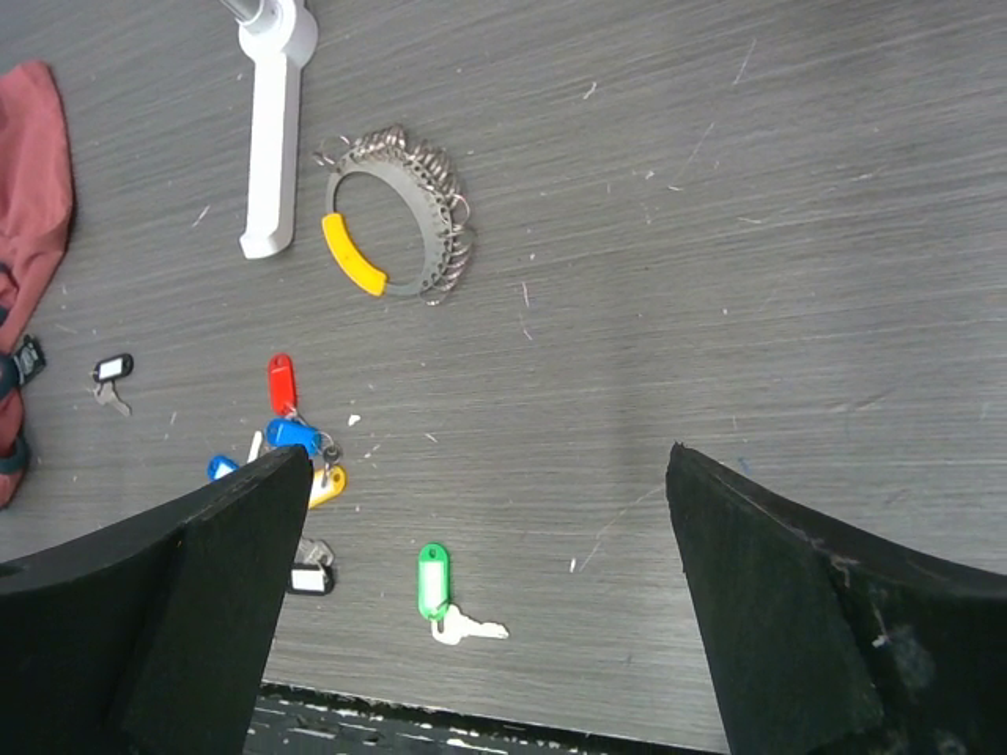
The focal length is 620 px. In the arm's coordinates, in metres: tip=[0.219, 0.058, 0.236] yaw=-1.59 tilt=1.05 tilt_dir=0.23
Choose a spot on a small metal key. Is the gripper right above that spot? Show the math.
Small metal key: pixel (457, 625)
Spot straight below the gripper: (648, 460)
Error right in the image ≈ -0.125 m
Error up in the image ≈ -0.103 m
Image right, in the arm's axes = (cos(yaw), sin(yaw)) = (cos(-1.59), sin(-1.59)) = (-0.019, -1.000)
Image up, in the arm's axes = (-sin(yaw), cos(yaw)) = (1.000, -0.019)
Move = error right × image right + error up × image up = -0.125 × (-0.019, -1.000) + (-0.103) × (1.000, -0.019) = (-0.101, 0.127) m
New position = tip + move = (0.219, 0.058) + (-0.101, 0.127) = (0.118, 0.185) m
Length of the move = √((-0.101)² + 0.127²) = 0.162 m
Lined up (within 0.02 m)? 0.162 ≥ 0.02, so no
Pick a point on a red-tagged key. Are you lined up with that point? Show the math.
Red-tagged key: pixel (280, 368)
Spot straight below the gripper: (648, 460)
Error right in the image ≈ -0.272 m
Error up in the image ≈ 0.072 m
Image right, in the arm's axes = (cos(yaw), sin(yaw)) = (cos(-1.59), sin(-1.59)) = (-0.019, -1.000)
Image up, in the arm's axes = (-sin(yaw), cos(yaw)) = (1.000, -0.019)
Move = error right × image right + error up × image up = -0.272 × (-0.019, -1.000) + 0.072 × (1.000, -0.019) = (0.077, 0.271) m
New position = tip + move = (0.219, 0.058) + (0.077, 0.271) = (0.296, 0.329) m
Length of the move = √(0.077² + 0.271²) = 0.282 m
Lined up (within 0.02 m)? 0.282 ≥ 0.02, so no
